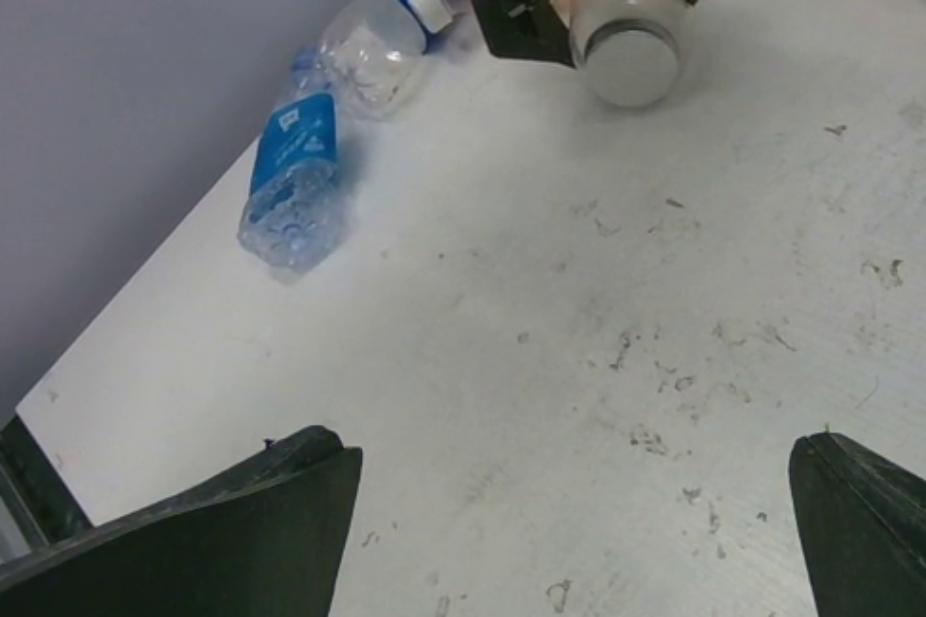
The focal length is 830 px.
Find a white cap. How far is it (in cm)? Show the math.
Position in the image: (630, 69)
Edges: (588, 49), (676, 79)
Span in the image = √((676 − 588)² + (79 − 49)²) = 93 px
True span ≈ 5.4 cm
Depth = focal length × true span ÷ span in the image = 830 × 5.4 ÷ 93 = 48.2 cm
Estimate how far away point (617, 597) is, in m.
0.349
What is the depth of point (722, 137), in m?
0.460
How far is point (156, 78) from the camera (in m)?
0.637
